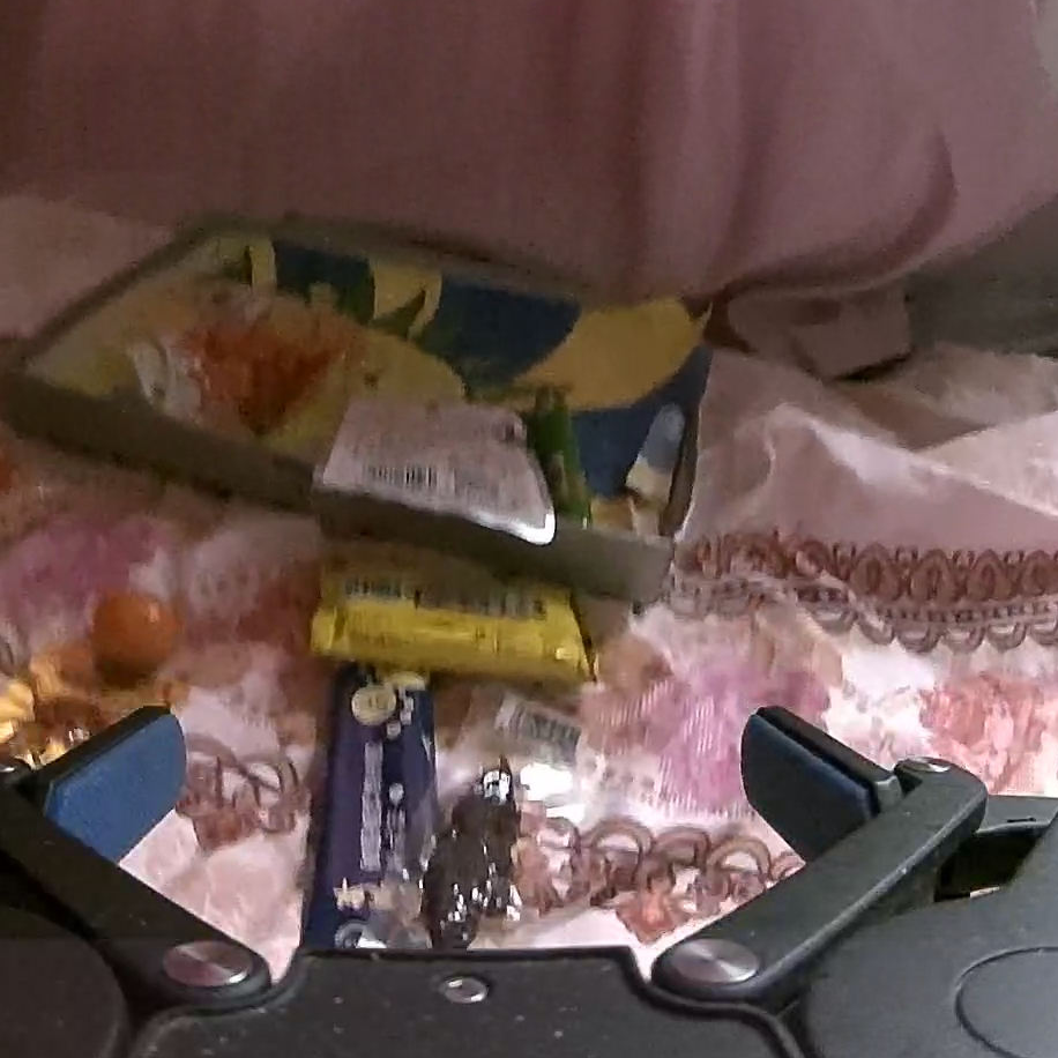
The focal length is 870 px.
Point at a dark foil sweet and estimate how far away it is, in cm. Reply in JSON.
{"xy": [475, 861], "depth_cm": 25.2}
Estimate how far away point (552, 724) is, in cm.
31.4
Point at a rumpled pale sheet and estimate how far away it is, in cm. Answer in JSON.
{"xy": [1032, 452], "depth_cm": 43.6}
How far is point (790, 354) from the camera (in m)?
0.618
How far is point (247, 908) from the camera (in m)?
0.235
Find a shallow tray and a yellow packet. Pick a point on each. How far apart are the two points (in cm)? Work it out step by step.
Shallow tray: at (177, 430), depth ≈ 38.6 cm
Yellow packet: at (447, 623), depth ≈ 32.7 cm
Gap across the image ≈ 15.0 cm
Depth gap = 38.6 − 32.7 = 5.9 cm
Straight-line distance = √(gap across the image² + depth gap²) = √(15.0² + 5.9²) = 16.1 cm
